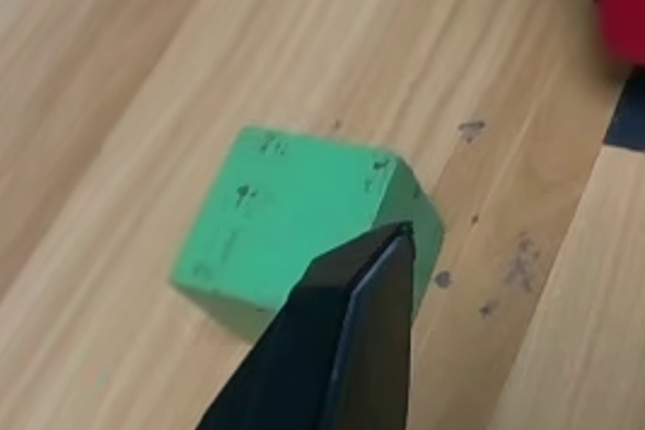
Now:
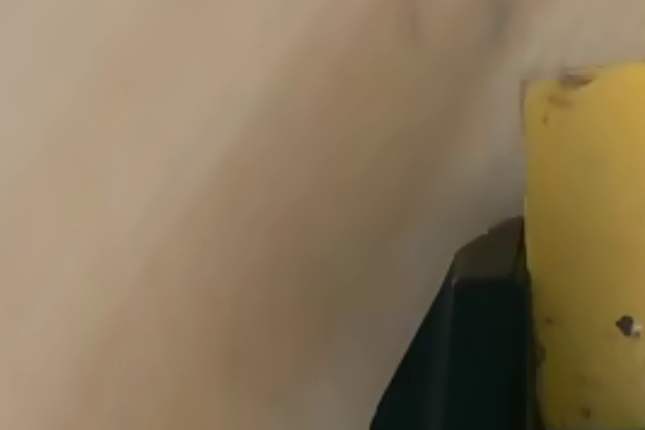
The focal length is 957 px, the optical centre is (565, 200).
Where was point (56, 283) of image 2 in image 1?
out of view
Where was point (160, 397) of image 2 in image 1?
out of view
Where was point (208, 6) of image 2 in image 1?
hidden
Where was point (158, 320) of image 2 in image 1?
out of view
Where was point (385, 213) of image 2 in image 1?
out of view
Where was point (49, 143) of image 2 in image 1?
out of view
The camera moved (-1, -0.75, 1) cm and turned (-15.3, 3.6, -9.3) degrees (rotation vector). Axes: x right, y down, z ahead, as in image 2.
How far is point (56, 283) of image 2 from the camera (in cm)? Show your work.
Same point in image 1: out of view, so can't triangulate
Depth ≈ 20.5 cm
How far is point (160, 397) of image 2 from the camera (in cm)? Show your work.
Same point in image 1: out of view, so can't triangulate
Depth ≈ 19.8 cm
